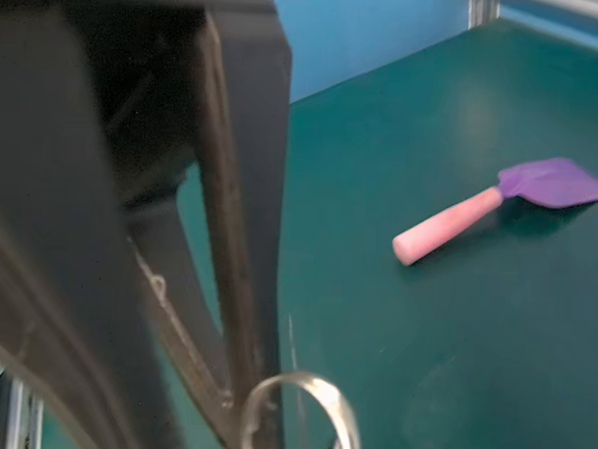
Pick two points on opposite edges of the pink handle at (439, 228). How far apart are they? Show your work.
True size ≈ 10.6 cm
Opposite edges: (396, 255), (500, 192)
Size in pixels = √((500 − 396)² + (255 − 192)²) = 122 px
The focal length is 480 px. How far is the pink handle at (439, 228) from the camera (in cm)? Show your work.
Depth = focal length × true size / size in pixels = 480 × 10.6 / 122 = 41.7 cm
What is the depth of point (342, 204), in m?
0.504
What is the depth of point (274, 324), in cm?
9.3
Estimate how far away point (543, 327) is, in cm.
35.2
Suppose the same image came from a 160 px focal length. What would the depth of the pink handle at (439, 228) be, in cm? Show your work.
Depth = focal length × true size / size in pixels = 160 × 10.6 / 122 = 13.9 cm
